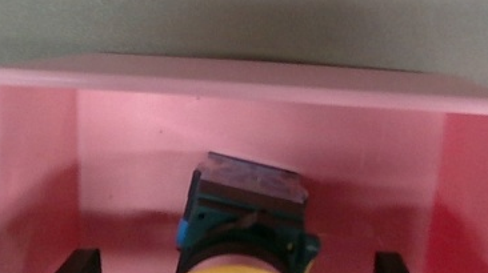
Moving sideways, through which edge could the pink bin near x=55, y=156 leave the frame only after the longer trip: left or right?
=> Right
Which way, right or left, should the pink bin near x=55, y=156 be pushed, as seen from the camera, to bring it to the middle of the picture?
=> Right
